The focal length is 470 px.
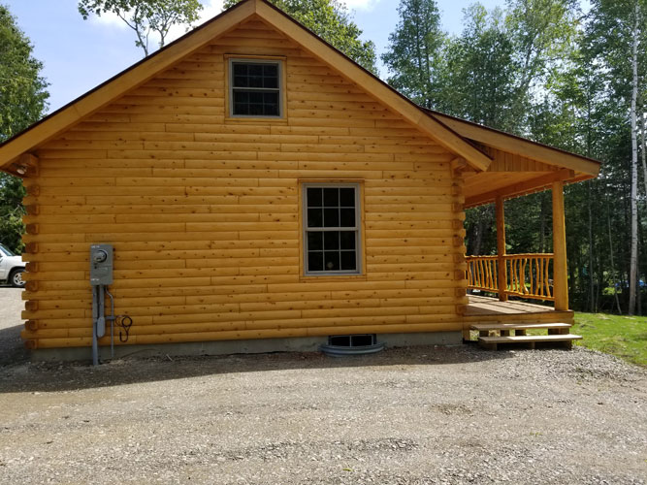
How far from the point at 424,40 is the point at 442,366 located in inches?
1040

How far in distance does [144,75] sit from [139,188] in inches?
69.5

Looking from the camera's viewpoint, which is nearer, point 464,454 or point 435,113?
point 464,454

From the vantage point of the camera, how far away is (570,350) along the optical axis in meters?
8.09

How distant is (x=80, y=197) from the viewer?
7469 mm

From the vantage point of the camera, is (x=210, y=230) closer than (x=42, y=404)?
No

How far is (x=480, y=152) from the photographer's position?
25.5 feet

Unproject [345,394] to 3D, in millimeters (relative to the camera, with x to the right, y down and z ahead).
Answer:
(261, 1778, 5523)

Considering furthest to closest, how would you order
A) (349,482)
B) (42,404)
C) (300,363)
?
1. (300,363)
2. (42,404)
3. (349,482)

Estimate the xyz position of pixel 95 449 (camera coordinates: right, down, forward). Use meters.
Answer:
(-1.93, 1.75, 3.98)

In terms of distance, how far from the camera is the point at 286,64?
8.12 metres

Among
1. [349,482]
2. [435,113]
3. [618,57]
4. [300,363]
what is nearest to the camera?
[349,482]

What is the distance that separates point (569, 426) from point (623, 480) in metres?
1.16

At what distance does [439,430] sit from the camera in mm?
4375

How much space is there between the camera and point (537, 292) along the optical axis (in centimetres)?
989

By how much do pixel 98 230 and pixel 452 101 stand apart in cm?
2294

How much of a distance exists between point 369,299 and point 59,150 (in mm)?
5543

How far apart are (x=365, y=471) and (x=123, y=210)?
5803 millimetres

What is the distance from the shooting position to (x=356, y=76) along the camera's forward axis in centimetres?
782

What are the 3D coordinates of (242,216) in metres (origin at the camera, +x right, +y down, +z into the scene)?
(-1.33, -0.43, 7.81)

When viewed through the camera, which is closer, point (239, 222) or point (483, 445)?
point (483, 445)

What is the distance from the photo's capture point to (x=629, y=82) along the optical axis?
68.5 feet

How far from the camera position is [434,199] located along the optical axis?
8.30 meters
